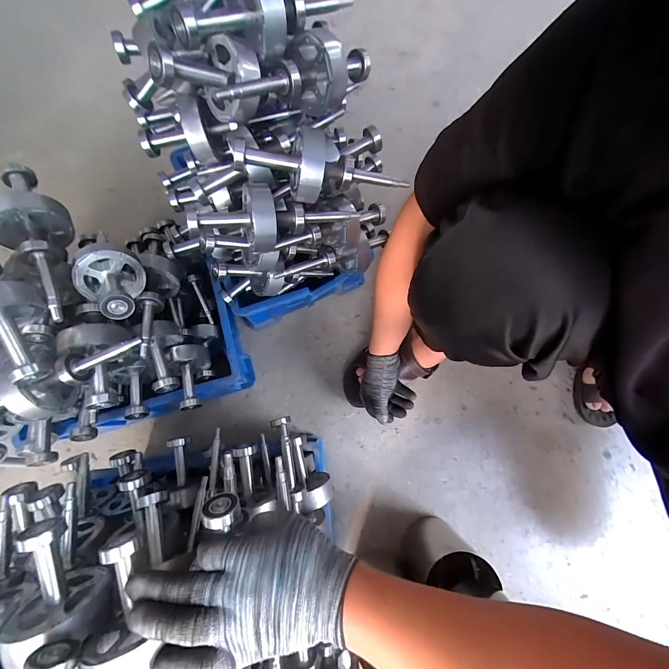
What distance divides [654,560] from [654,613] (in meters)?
0.094

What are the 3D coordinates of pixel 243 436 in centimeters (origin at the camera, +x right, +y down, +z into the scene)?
(-19.6, 21.8, 68.2)

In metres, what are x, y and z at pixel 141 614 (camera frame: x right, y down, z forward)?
(-0.151, 0.219, 0.249)

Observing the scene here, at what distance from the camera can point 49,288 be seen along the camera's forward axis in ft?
1.194

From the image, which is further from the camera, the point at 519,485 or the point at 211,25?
the point at 519,485

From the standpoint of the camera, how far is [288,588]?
0.272 metres

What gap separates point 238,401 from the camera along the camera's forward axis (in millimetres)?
707

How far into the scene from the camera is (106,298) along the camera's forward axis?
36.5 centimetres

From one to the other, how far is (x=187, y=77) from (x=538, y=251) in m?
0.371

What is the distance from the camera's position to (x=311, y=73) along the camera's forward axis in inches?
14.22

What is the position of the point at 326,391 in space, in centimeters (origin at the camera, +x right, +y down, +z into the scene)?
(-1.9, 12.8, 71.4)

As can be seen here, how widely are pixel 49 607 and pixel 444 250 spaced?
1.526 ft

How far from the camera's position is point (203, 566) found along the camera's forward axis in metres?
0.272

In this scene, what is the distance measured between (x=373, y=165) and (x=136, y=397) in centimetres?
53.6

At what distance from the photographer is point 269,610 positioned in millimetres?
261

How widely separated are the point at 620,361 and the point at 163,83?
45.6 cm

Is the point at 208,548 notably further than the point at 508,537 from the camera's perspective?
No

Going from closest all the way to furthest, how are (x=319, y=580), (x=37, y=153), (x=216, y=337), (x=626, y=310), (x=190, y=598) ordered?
(x=626, y=310) → (x=190, y=598) → (x=319, y=580) → (x=216, y=337) → (x=37, y=153)

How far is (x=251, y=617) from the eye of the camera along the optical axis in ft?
0.848

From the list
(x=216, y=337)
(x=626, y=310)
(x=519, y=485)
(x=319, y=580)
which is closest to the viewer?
(x=626, y=310)

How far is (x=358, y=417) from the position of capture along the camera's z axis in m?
0.699

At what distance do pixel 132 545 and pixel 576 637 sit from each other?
34.4 cm
